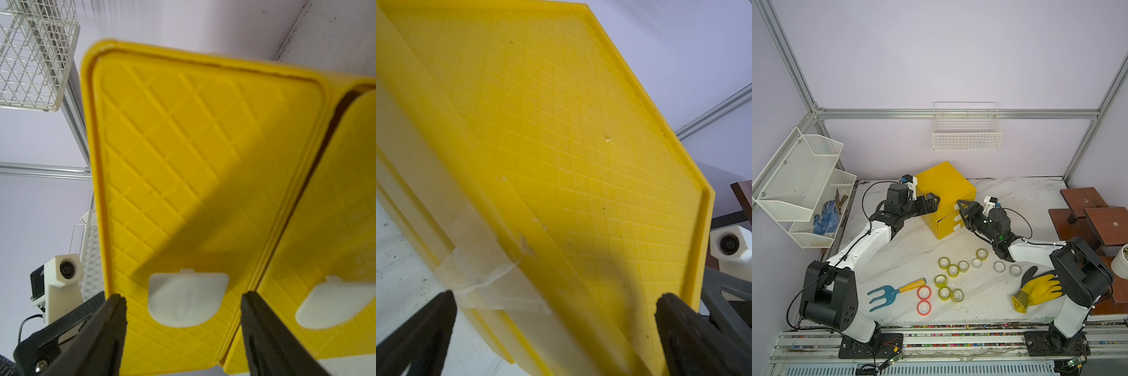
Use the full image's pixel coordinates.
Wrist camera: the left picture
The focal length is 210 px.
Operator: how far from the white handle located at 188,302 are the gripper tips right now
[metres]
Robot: 0.003 m away.
